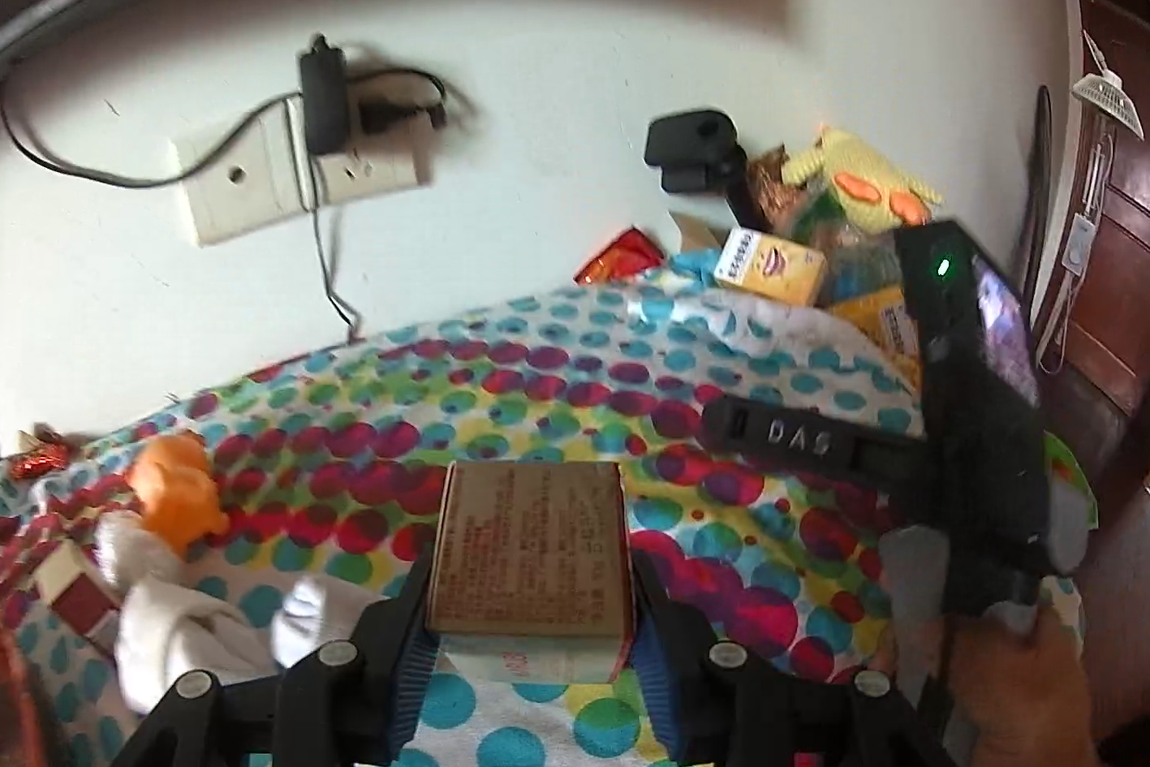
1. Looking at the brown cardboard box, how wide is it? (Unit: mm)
about 41 mm
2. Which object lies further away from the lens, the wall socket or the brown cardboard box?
the wall socket
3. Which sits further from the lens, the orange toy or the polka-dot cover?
the orange toy
